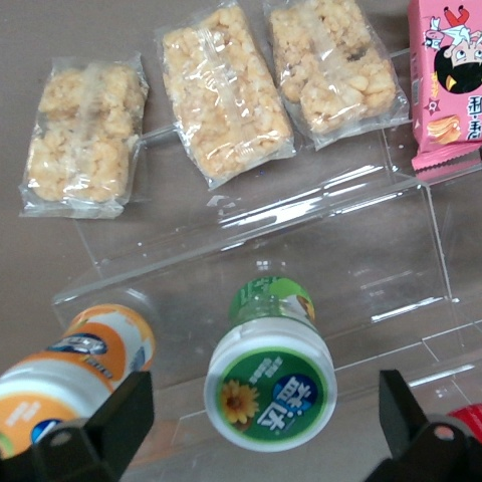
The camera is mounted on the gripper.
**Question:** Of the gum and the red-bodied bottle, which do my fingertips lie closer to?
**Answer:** gum

